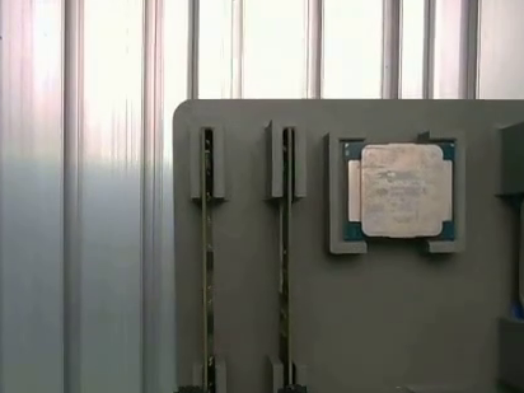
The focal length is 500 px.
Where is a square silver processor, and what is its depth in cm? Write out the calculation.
Location: (399, 187)
Edges: (349, 190), (450, 190)
Size in pixels = 450 − 349 = 101 px
Physical size ≈ 4.8 cm
Depth = focal length × physical size / size in pixels = 500 × 4.8 / 101 = 23.8 cm
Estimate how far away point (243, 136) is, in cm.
24.1
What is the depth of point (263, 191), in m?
0.24
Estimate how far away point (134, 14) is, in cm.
24.7
